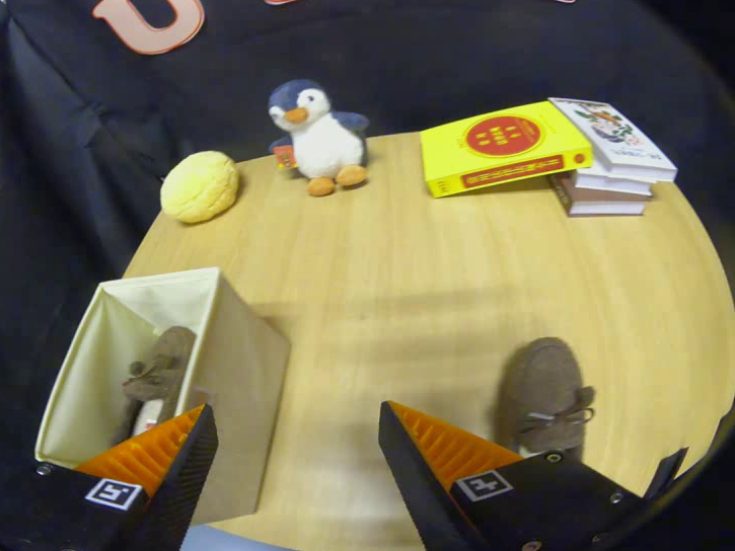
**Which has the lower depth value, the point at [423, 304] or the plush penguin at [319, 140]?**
The point at [423, 304].

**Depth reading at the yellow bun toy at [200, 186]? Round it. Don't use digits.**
Fifty-two centimetres.

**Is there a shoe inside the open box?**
Yes, there is a brown shoe inside the box.

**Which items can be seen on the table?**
Plush penguin, round yellow object, books, cream box, brown shoes.

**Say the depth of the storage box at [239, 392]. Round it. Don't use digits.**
Twenty-six centimetres.

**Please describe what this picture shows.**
The picture shows a light wooden table holding a plush penguin, a round yellow object, several books, an open cream box with a brown shoe inside, and another brown shoe, with black and orange gripper fingers in the foreground.

